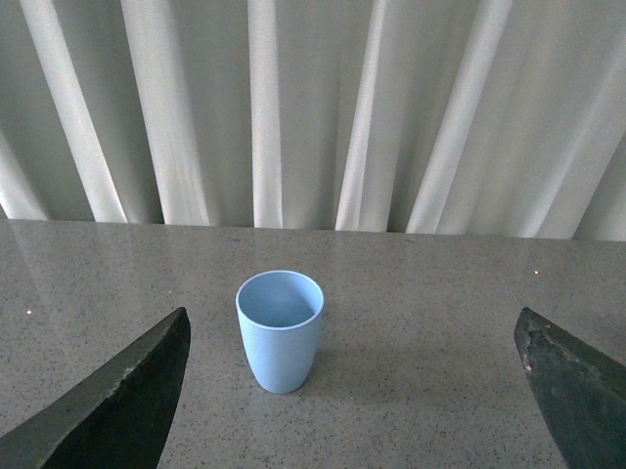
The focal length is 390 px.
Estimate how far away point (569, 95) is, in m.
0.531
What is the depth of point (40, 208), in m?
0.650
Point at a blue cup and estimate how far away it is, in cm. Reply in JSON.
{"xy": [281, 331], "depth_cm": 31.4}
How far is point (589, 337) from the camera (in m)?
0.462
